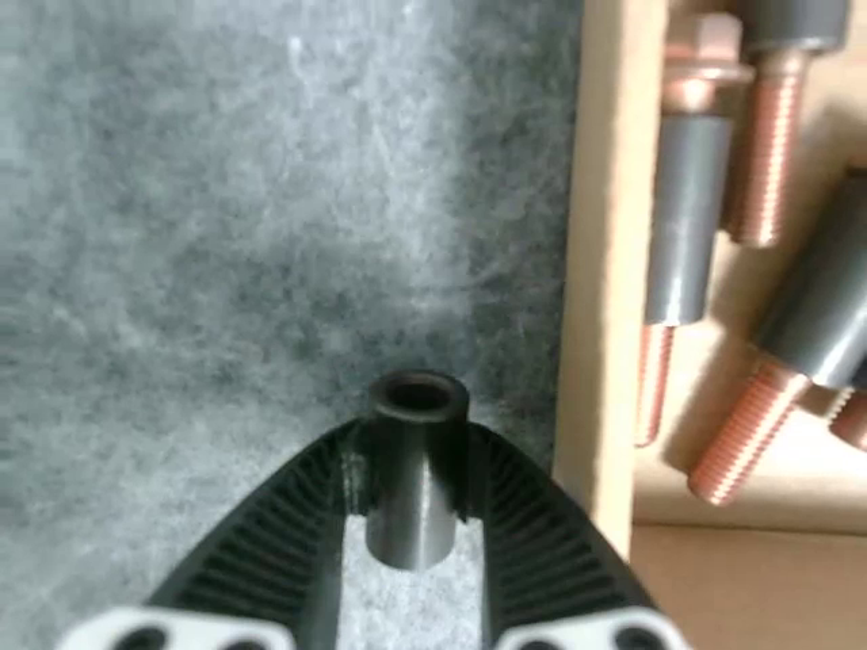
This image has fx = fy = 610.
(1) What width must the gripper clear to close on the black sleeve (inches)? Just the number.
Solution: 0.7
(2) Along its longest axis, how long is the black sleeve (inches)? Just the number.
Solution: 1.5
